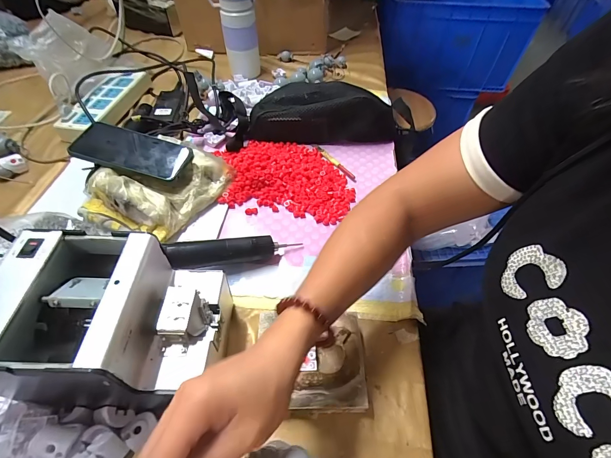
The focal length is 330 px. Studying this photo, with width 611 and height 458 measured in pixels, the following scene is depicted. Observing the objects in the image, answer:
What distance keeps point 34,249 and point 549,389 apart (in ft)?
1.346

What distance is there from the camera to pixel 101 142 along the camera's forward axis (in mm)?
525

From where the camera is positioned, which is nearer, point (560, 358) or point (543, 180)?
point (560, 358)

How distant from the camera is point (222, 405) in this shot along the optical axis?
194 mm

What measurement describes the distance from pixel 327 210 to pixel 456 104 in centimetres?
147.7

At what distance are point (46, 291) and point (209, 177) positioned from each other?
0.296 meters

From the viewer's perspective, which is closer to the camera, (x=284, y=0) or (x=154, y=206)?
(x=154, y=206)

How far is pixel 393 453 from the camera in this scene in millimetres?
327

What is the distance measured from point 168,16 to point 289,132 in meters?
0.806

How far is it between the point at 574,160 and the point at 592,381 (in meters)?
0.130

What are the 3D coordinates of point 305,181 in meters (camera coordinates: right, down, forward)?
(0.000, -0.080, 0.550)

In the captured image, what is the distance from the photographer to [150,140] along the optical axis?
1.793 ft

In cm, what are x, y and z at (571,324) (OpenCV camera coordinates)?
(15.2, 5.4, 18.8)

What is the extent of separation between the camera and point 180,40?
1083mm

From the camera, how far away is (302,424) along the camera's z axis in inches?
13.29

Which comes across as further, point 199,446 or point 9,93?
point 9,93

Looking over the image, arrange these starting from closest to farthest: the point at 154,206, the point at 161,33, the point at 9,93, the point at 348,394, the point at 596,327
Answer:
1. the point at 596,327
2. the point at 348,394
3. the point at 154,206
4. the point at 9,93
5. the point at 161,33

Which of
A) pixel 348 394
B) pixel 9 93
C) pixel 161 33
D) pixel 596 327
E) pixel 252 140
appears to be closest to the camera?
pixel 596 327

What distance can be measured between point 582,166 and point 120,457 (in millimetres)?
442

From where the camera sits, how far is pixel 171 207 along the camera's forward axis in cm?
48.2

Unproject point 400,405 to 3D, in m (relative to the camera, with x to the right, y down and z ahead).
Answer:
(0.102, 0.189, 0.353)

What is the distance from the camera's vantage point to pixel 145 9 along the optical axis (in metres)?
1.143

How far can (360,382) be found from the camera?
342 mm
